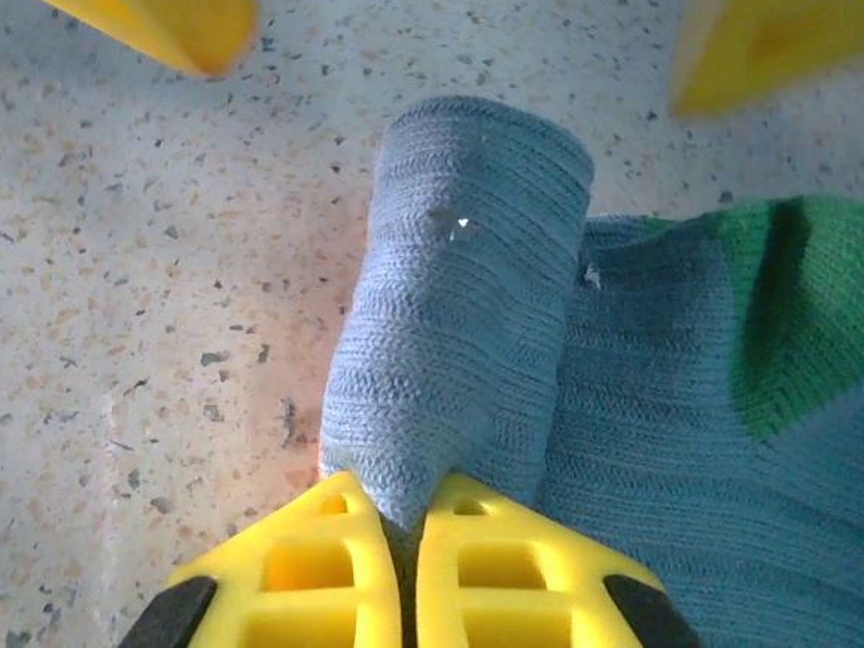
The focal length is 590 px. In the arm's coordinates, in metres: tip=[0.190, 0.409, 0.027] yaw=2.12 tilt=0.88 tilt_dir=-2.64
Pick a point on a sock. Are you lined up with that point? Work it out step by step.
Sock: pixel (657, 383)
Going straight down, the gripper lands at: (403, 519)
Error right in the picture ≈ 0.045 m
Error up in the picture ≈ 0.022 m
Picture right, in the arm's axes = (cos(yaw), sin(yaw)) = (cos(2.12), sin(2.12)) = (-0.522, 0.853)
Picture up, in the arm's axes = (-sin(yaw), cos(yaw)) = (-0.853, -0.522)
Move = error right × picture right + error up × picture up = 0.045 × (-0.522, 0.853) + 0.022 × (-0.853, -0.522) = (-0.042, 0.027) m
Target = tip + move = (0.190, 0.409) + (-0.042, 0.027) = (0.148, 0.436) m
Length of the move = √((-0.042)² + 0.027²) = 0.050 m
Lined up (within 0.02 m)? 0.050 ≥ 0.02, so no
